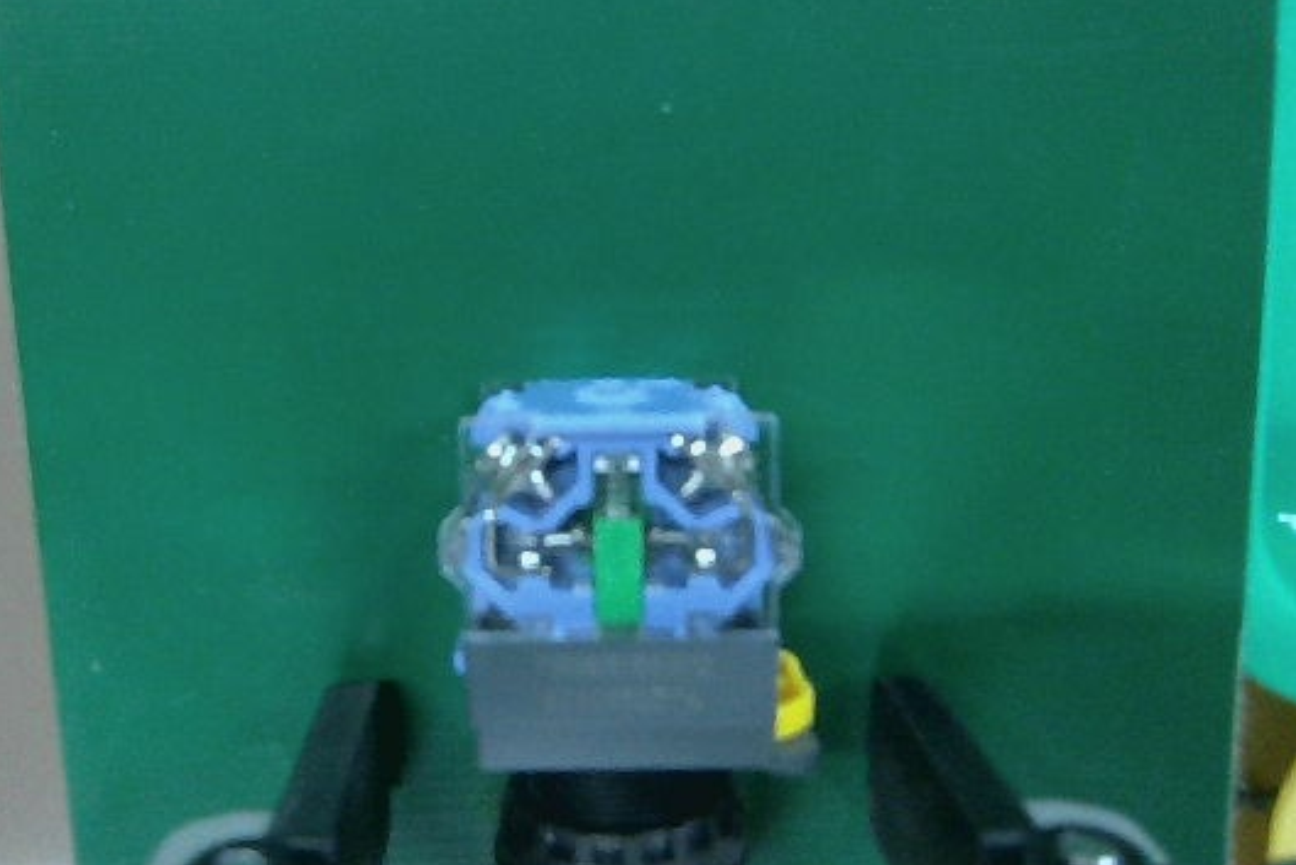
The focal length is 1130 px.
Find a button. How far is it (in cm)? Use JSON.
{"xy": [618, 567], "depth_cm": 12.1}
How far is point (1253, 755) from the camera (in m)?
0.20
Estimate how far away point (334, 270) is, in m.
0.14
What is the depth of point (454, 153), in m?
0.13
